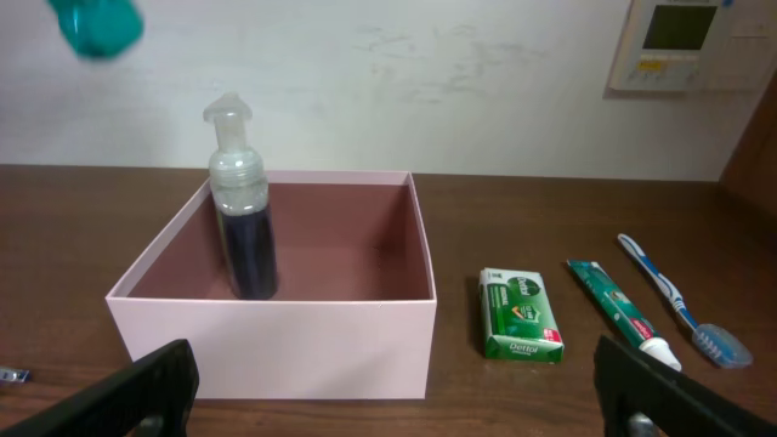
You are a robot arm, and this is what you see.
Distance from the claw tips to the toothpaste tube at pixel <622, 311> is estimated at 12.5 in.
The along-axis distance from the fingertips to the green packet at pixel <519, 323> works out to 6.8 in.
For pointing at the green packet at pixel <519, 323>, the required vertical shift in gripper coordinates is down.
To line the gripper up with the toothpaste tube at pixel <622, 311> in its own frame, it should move 7.9 in right and 5.6 in down.
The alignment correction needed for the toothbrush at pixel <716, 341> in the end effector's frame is 10.5 in right and 5.9 in down.
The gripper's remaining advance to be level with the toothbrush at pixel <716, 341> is 6.8 in.
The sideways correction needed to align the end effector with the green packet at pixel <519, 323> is 4.1 in right.
